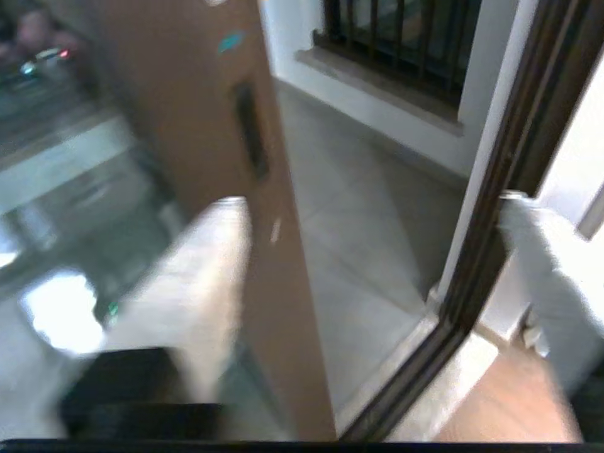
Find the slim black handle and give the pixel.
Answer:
(251, 129)

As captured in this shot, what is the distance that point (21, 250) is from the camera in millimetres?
1571

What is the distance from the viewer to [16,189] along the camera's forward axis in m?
1.574

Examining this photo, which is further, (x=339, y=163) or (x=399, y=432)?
(x=339, y=163)

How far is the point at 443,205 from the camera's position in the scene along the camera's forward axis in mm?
1597

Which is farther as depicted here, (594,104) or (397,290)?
(397,290)

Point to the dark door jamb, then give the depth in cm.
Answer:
(489,207), 84.7 cm

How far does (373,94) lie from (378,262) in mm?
692

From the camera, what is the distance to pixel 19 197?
1.592m

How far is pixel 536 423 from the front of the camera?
107.7 cm

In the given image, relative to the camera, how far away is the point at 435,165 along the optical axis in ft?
5.510

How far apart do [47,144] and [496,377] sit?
1.720 m

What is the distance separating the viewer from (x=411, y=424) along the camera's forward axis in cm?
111.8

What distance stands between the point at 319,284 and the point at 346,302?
0.380 feet

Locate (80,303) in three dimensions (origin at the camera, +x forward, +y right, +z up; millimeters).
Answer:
(1441, -742, -261)

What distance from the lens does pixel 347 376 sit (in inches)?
48.57

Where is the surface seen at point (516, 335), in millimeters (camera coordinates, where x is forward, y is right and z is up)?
(1224, 676, -345)

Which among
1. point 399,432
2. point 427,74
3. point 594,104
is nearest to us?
point 594,104

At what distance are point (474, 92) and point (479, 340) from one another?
2.718 feet
